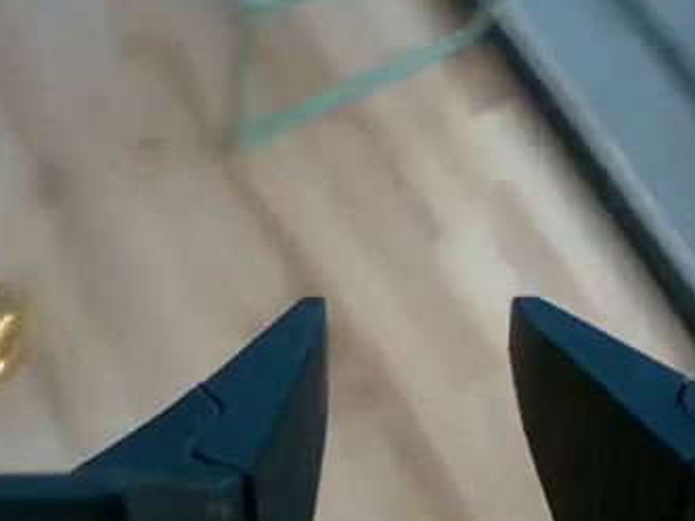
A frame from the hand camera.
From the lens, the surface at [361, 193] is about 487 mm away.
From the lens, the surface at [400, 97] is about 517 mm away.
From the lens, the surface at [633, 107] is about 1616 mm away.
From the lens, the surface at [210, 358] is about 433 mm away.
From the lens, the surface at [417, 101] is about 519 mm away.
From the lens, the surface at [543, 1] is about 1658 mm away.
